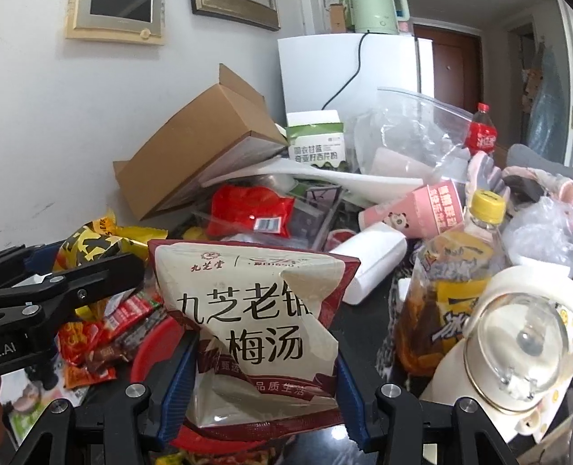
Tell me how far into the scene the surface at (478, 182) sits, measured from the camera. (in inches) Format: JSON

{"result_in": 16.5}

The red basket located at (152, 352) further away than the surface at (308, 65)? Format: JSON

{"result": false}

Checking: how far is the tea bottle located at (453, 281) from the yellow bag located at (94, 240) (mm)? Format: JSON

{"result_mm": 244}

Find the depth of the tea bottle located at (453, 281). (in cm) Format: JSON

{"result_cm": 18.6}

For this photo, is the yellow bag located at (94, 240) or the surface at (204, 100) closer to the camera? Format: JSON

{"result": "yellow bag located at (94, 240)"}

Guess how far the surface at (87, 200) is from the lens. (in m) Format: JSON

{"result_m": 0.386}

